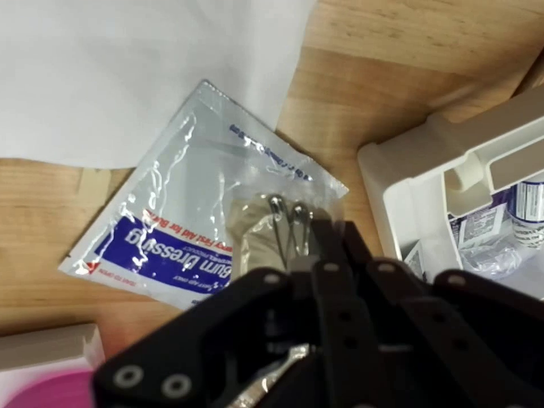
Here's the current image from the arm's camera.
How much distance separates the camera from the small bottle at (538, 204)? Answer: About 262 mm.
Is distance camera to the silver burn dressing packet at (175, 210) smaller than 100 mm? Yes or no? Answer: No
Checking: how far is the surface at (54, 170) from my camera right now? Answer: The depth is 198 mm.
